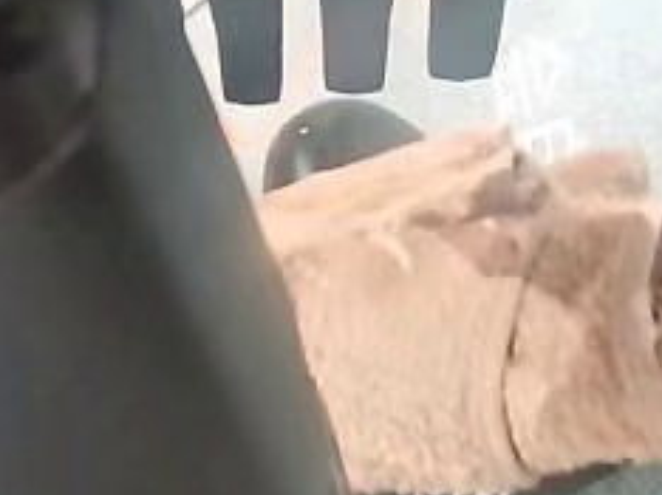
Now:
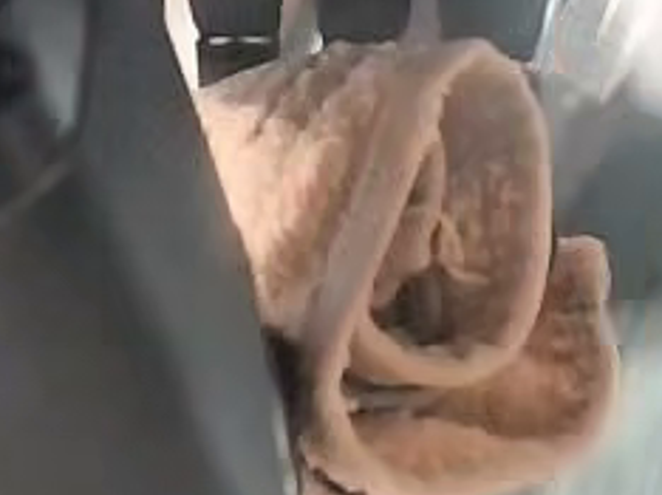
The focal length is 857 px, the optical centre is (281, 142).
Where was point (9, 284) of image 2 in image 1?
on the gripper
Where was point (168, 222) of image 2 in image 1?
on the gripper
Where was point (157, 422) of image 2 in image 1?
on the gripper
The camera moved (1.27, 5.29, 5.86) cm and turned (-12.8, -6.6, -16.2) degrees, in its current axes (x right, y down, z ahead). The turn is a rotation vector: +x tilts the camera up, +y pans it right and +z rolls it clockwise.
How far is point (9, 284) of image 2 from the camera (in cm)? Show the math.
In image 1: it moves with the camera, so can't triangulate
Depth ≈ 6.3 cm
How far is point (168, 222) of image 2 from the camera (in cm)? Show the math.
In image 1: it moves with the camera, so can't triangulate
Depth ≈ 7.0 cm
